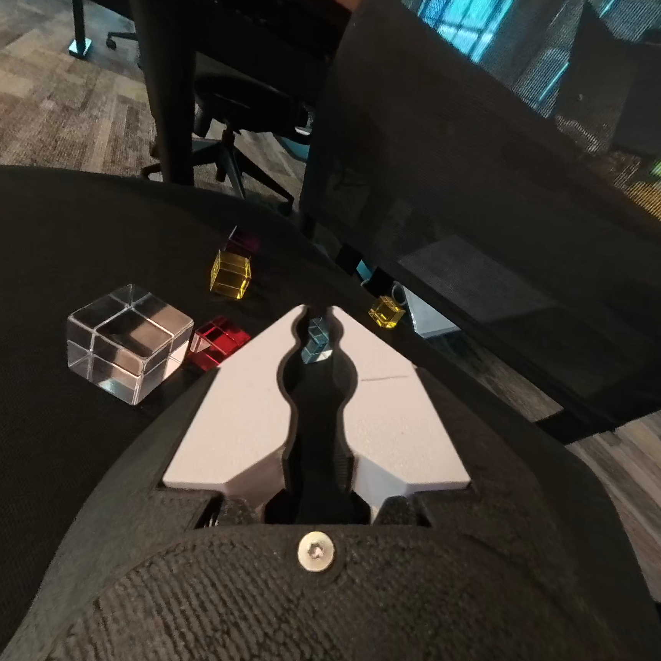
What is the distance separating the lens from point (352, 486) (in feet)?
0.24

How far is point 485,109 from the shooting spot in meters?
0.29

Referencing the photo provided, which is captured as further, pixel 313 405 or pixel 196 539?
pixel 313 405

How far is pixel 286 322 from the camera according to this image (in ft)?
0.39

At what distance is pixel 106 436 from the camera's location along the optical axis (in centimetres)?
14.2

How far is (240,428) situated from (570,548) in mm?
243

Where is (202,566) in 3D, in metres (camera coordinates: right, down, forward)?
(-0.020, 0.037, 0.047)

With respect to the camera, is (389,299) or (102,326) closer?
(102,326)

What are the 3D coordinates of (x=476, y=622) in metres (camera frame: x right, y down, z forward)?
(0.020, 0.040, 0.043)

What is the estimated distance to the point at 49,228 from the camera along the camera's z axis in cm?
20.5

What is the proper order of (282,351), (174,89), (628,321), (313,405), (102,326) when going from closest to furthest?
1. (282,351)
2. (102,326)
3. (313,405)
4. (174,89)
5. (628,321)

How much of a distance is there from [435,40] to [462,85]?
0.151 ft

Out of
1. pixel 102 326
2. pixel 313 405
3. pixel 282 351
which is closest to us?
pixel 282 351

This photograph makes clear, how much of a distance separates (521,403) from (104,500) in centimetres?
142.4

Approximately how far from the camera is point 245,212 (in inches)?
14.12

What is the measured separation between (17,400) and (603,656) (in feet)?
0.67

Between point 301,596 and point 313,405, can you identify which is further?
point 313,405

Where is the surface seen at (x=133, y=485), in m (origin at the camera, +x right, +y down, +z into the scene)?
(-0.041, 0.032, 0.062)

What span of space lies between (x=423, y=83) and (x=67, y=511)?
40.3 centimetres

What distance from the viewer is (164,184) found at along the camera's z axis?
12.04 inches

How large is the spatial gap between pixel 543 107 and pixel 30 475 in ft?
1.36

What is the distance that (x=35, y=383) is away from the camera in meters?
0.14

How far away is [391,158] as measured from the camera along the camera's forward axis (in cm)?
34.2
